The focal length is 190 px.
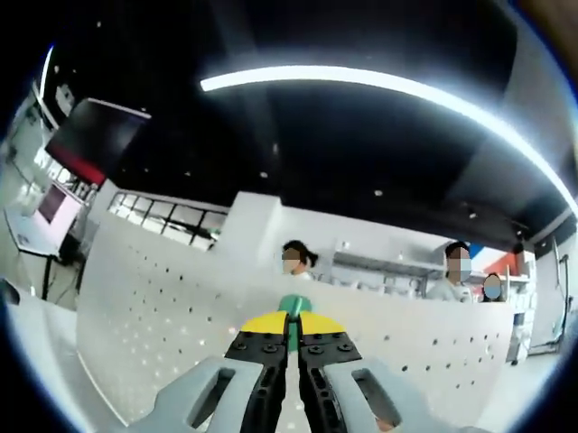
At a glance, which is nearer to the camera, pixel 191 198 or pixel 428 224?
pixel 428 224

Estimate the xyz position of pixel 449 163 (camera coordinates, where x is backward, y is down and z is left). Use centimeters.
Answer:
(-152.1, -66.2, -175.5)

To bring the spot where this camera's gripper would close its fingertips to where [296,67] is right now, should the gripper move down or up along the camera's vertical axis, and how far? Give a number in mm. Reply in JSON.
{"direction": "up", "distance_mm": 1220}

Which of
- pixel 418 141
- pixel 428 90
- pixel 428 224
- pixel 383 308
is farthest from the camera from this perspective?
pixel 428 224

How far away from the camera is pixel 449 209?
2024mm

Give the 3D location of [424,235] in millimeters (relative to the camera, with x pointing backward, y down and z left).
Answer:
(-2465, 203, -2055)

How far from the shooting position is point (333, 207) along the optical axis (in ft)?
9.24

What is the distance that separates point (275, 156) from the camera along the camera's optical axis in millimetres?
2299

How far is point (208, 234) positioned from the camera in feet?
12.09

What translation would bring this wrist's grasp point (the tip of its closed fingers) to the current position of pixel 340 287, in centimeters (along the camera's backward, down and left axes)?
(-2.2, -0.2, -2.9)

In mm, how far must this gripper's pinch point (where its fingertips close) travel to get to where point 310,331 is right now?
46

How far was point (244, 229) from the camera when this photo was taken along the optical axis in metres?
2.80

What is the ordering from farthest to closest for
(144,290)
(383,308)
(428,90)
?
(428,90) → (144,290) → (383,308)

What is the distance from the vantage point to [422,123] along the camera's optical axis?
4.336 ft

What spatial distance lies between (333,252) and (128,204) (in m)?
5.83

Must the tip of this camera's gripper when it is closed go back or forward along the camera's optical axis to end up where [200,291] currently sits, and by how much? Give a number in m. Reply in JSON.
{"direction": "forward", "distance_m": 0.037}

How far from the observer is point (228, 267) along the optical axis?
17.3cm

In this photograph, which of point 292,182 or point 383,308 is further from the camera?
point 292,182

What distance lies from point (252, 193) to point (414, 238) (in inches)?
106.72

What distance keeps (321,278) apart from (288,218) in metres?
1.09

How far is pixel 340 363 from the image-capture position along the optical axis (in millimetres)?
53

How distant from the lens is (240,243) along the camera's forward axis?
2.70 meters

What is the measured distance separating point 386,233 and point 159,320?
9.600ft

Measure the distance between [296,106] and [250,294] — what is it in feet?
6.28

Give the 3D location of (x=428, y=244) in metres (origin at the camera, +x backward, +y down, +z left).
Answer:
(-2.385, 0.339, -2.097)

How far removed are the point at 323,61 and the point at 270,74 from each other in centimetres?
44.5

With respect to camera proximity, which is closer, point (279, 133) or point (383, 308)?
point (383, 308)
